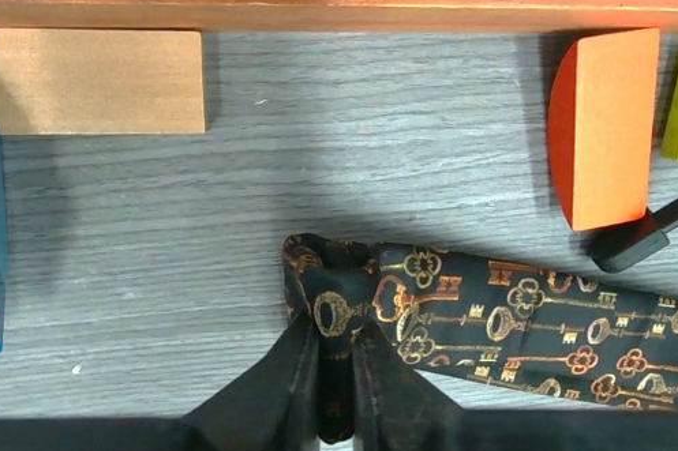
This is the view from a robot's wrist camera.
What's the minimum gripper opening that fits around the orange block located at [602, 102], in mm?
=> 28
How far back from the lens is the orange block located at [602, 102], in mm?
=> 159
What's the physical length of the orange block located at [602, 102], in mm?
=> 54
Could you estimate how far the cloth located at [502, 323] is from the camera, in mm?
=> 176
